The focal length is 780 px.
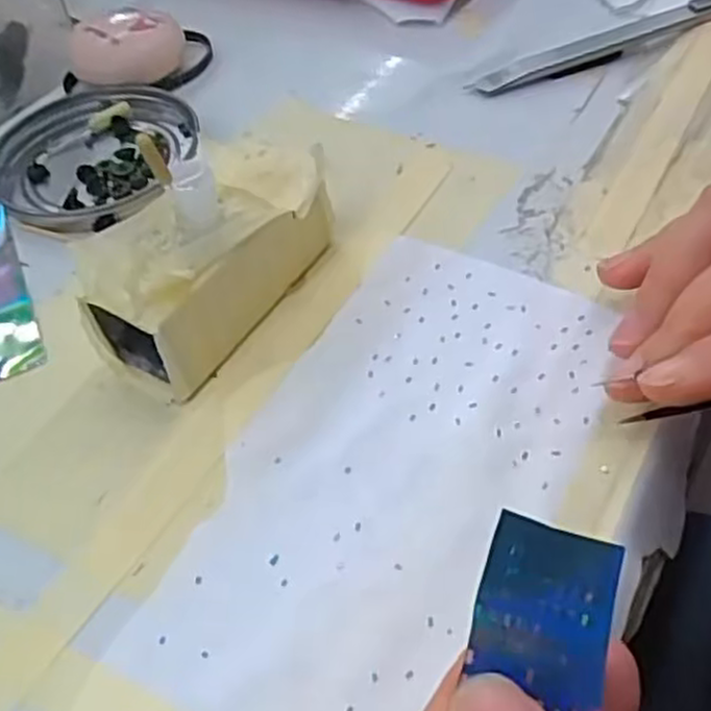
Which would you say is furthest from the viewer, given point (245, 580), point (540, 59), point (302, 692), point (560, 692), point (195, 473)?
point (540, 59)

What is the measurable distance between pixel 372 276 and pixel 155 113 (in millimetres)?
138

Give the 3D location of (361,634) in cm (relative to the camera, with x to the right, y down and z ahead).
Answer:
(0.1, 6.5, 18.1)

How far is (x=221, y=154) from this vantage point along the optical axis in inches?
9.81

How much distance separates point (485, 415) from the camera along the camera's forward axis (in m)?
0.21

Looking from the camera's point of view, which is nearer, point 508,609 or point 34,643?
point 508,609

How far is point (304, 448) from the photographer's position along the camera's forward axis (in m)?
0.21

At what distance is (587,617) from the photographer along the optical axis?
0.14 metres

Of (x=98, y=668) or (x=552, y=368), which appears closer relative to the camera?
(x=98, y=668)

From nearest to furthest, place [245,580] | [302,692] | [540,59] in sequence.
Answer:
[302,692]
[245,580]
[540,59]

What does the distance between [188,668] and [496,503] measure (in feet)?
0.27

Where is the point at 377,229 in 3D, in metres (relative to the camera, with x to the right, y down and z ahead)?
(0.008, -0.043, 0.271)

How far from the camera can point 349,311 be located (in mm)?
247

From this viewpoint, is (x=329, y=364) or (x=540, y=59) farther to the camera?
(x=540, y=59)

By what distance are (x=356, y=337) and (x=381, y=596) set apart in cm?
8.2

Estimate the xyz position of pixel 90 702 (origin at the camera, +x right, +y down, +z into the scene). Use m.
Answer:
(-0.060, 0.078, 0.179)

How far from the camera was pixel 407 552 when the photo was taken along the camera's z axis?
0.19 meters

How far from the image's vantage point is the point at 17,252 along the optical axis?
281 mm

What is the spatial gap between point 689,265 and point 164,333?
139 millimetres

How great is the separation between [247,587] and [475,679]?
76 millimetres

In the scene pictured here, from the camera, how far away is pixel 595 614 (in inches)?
5.62

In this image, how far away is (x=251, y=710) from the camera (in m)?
0.17

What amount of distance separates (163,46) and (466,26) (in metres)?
0.13
